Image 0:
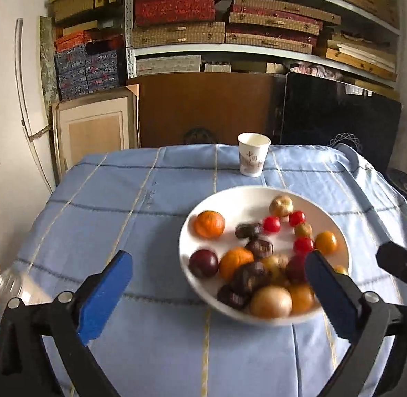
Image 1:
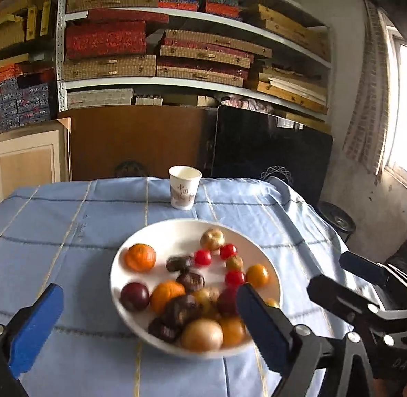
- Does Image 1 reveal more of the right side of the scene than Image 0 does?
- yes
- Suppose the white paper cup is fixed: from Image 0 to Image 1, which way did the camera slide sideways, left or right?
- right
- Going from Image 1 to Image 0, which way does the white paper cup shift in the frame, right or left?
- right
